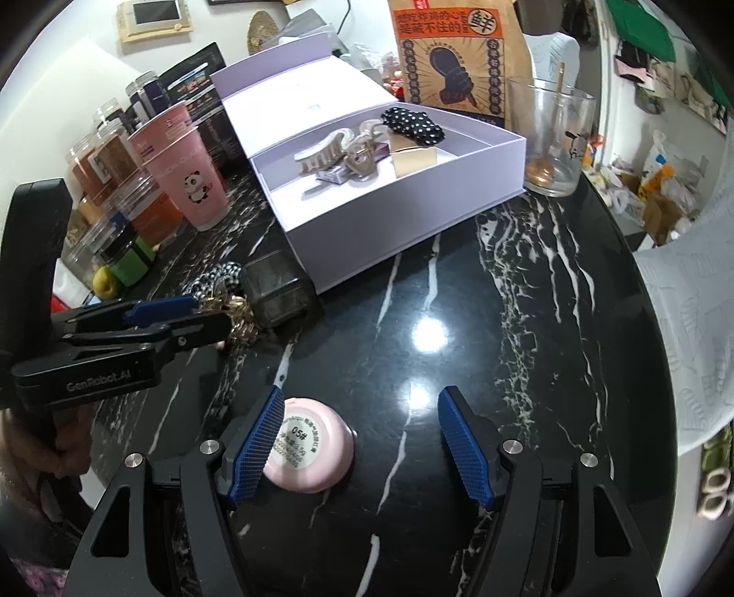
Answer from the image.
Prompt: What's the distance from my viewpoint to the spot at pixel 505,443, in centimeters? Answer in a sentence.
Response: From the lens, the spot at pixel 505,443 is about 7.4 centimeters away.

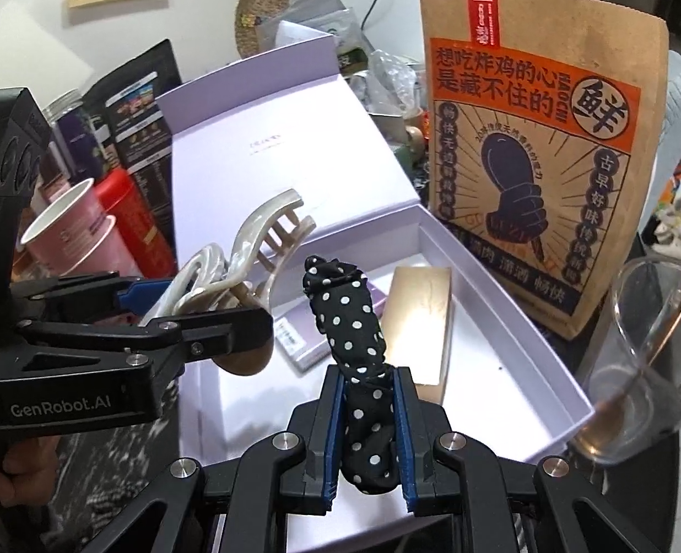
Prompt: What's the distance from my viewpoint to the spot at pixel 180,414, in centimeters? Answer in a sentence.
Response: From the lens, the spot at pixel 180,414 is about 18.6 centimeters away.

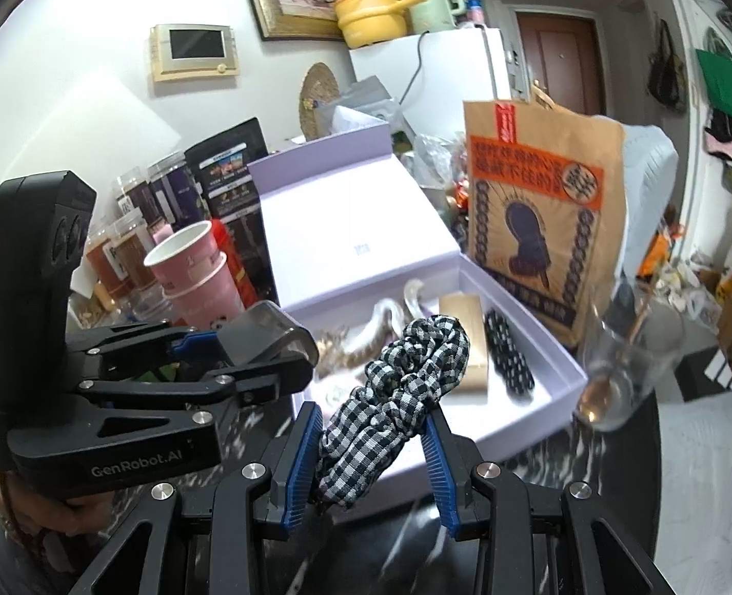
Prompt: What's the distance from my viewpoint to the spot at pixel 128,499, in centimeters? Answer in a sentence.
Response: From the lens, the spot at pixel 128,499 is about 23.2 centimeters away.

